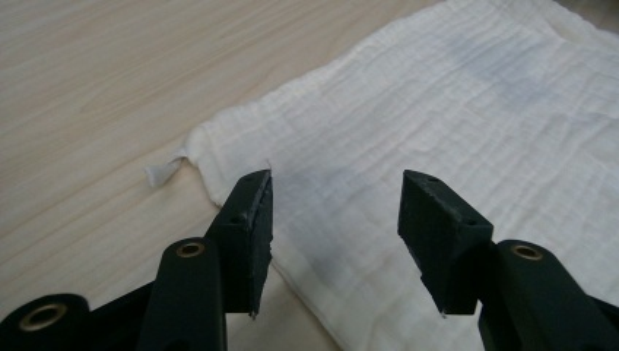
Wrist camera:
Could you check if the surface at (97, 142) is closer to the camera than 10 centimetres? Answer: nope
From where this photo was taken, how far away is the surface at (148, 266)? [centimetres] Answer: Somewhere near 14.2 centimetres.
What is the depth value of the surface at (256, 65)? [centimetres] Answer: 20.8 centimetres or so.
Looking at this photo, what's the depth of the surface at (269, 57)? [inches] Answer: Somewhere near 8.3 inches.
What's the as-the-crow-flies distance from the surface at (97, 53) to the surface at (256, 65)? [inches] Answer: That's roughly 4.2 inches.
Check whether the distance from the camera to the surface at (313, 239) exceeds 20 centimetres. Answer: nope
